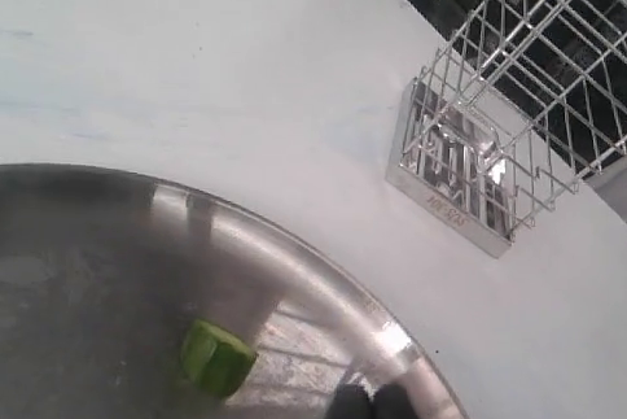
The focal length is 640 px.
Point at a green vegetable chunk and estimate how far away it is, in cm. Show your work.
Position in the image: (218, 357)
Edges: (182, 343), (245, 378)
Span in the image = sqrt((245 - 182)^2 + (378 - 343)^2) = 72 px
Actual span: about 2.5 cm
Depth = focal length * actual span / span in the image = 640 * 2.5 / 72 = 22.2 cm
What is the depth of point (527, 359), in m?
0.379
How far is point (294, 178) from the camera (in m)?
0.354
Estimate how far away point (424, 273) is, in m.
0.373
